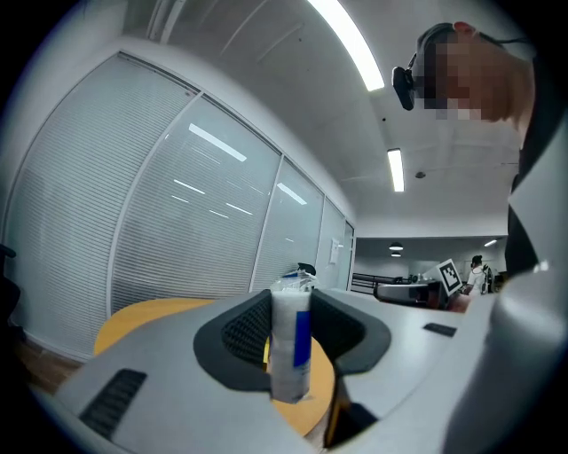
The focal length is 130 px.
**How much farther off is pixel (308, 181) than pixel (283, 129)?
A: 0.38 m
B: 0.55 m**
A

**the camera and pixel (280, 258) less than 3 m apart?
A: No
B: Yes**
B

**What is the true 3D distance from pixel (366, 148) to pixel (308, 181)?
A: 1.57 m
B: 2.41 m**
A

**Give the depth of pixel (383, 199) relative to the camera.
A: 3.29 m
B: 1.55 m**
A

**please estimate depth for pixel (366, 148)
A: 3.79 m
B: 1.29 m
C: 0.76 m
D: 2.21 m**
D

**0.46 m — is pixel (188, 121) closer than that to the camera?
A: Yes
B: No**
B

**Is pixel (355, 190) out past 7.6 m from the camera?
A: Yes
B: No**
B

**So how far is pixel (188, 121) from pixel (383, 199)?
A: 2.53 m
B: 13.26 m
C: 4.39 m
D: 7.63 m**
C

